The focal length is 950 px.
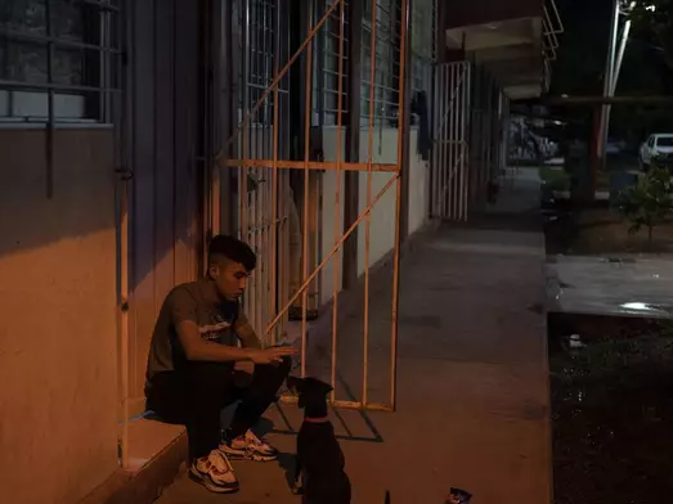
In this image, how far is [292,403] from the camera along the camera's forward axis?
5425 millimetres

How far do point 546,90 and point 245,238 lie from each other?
2565cm

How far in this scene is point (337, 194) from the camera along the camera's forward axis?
587 cm

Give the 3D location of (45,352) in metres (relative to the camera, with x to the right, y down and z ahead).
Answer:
(-1.01, 0.35, 3.29)

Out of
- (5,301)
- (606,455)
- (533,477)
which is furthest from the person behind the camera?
(606,455)

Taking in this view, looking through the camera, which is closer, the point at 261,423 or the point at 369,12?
the point at 261,423

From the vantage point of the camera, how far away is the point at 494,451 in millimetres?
4796

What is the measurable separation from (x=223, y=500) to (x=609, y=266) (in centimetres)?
913

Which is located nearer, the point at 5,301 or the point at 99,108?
the point at 5,301

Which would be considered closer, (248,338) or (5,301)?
(5,301)

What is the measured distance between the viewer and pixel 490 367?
6.42 m

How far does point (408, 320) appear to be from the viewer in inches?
310

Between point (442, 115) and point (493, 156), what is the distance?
1036 centimetres

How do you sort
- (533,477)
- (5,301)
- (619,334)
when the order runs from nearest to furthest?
(5,301), (533,477), (619,334)

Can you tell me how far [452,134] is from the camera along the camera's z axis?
15.2 metres

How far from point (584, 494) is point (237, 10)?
3196 millimetres

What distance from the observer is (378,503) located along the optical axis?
4.16 m

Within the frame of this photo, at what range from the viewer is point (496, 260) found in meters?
11.4

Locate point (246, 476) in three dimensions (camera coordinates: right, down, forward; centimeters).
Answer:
(-41, 103, 437)

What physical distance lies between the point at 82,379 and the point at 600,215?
1687 cm

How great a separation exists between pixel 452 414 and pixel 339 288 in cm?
294

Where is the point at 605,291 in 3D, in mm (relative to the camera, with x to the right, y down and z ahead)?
(2904, 424, 10385)

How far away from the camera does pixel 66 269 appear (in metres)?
3.40
